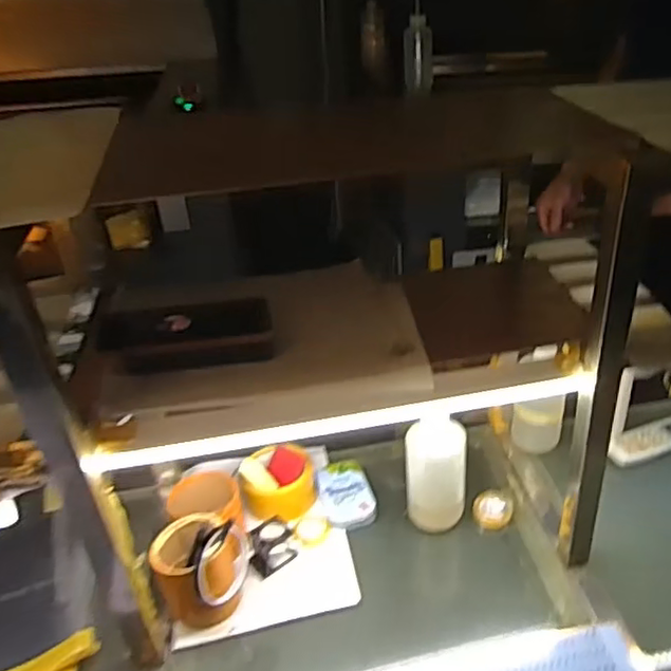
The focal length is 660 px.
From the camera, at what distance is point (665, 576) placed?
3.116 feet

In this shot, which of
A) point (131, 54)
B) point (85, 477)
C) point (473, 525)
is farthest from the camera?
point (131, 54)

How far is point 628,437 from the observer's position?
97.2 cm

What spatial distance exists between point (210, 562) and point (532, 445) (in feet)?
1.66

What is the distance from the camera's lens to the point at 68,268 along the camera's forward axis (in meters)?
0.81

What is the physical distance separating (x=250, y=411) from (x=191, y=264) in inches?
43.78

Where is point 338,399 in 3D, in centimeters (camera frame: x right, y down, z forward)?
(0.6, 6.6, 66.5)

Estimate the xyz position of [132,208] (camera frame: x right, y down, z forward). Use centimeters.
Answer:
(-50.3, -31.5, 177.4)

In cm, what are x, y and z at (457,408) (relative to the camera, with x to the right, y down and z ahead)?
(15.0, 9.1, 79.2)

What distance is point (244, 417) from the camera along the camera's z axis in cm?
66.8

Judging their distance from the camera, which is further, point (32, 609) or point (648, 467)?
point (648, 467)

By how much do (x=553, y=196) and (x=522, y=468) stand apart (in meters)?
0.64

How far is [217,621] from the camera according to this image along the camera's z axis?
0.80m

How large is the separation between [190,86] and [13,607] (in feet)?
4.55

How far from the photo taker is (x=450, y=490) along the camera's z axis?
82.6 cm

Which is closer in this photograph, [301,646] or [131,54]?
[301,646]

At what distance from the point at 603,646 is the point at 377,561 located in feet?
0.99

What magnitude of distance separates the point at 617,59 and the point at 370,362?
97.7 centimetres

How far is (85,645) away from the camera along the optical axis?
77.2 cm

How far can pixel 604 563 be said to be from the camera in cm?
98.7

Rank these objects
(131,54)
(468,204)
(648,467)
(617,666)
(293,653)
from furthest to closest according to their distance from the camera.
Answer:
1. (131,54)
2. (468,204)
3. (648,467)
4. (293,653)
5. (617,666)

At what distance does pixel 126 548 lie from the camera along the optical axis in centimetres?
66.3

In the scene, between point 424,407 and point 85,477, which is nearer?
point 85,477
